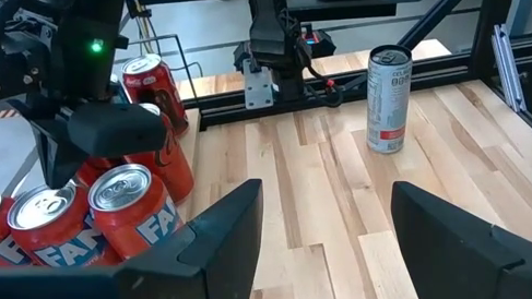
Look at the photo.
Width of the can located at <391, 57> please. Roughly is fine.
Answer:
5 centimetres
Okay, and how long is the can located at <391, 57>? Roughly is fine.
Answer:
16 centimetres
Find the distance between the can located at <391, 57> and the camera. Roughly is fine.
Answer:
46 centimetres
